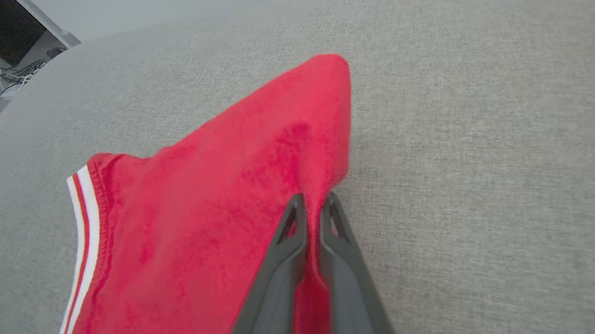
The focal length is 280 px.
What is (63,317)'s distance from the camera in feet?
0.646

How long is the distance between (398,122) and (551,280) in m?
0.114

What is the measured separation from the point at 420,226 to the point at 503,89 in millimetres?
107

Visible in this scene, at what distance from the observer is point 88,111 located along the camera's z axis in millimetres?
341

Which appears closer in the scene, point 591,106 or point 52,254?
point 591,106

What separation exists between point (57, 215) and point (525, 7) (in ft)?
1.423

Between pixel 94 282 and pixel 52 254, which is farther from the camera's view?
pixel 52 254

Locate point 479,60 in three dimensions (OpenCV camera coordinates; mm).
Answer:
(126, -74, 189)

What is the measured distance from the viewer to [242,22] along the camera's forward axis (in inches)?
13.07

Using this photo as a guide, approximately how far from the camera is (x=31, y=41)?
154.1cm

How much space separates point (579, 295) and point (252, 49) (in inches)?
11.81

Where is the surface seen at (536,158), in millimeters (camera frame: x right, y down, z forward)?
(129, -5, 143)

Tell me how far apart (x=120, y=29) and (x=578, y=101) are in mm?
1052

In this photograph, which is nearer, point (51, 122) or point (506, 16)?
point (506, 16)

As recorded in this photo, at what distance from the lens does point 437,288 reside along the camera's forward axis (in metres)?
0.129

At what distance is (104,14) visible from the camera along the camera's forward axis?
811 mm

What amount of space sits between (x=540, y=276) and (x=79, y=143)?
0.405m

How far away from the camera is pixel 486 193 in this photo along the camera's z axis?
0.142 m

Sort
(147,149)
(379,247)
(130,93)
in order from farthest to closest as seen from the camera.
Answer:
1. (130,93)
2. (147,149)
3. (379,247)

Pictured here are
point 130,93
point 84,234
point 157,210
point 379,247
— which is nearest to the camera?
point 379,247

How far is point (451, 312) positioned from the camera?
12.3 centimetres

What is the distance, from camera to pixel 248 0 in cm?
66.4

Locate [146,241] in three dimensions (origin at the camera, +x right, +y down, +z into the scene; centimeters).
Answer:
(-9.4, 4.7, 17.5)
